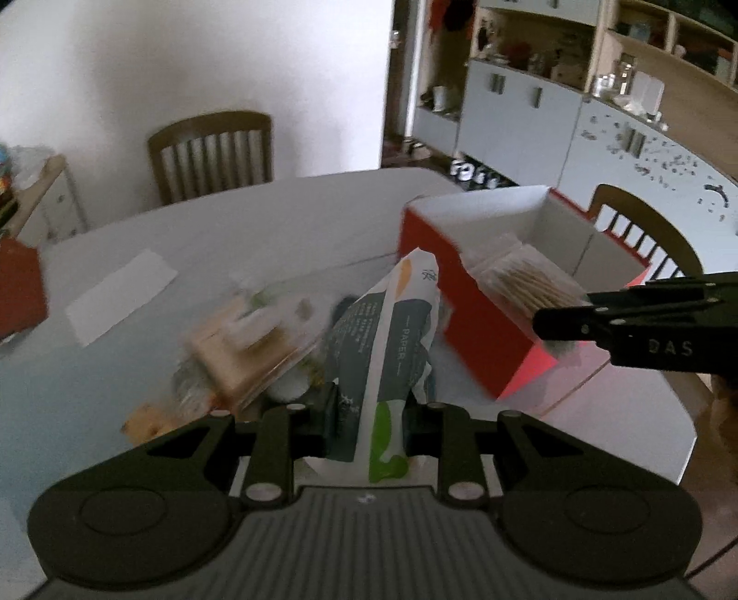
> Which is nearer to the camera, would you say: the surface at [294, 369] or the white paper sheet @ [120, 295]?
the surface at [294, 369]
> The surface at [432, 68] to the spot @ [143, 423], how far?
3305 mm
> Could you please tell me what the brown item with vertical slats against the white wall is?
A wooden chair
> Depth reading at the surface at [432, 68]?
2530 mm
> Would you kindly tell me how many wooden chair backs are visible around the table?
There are two wooden chair backs visible.
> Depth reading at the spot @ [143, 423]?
228 mm
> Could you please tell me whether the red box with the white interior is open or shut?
Open at the top
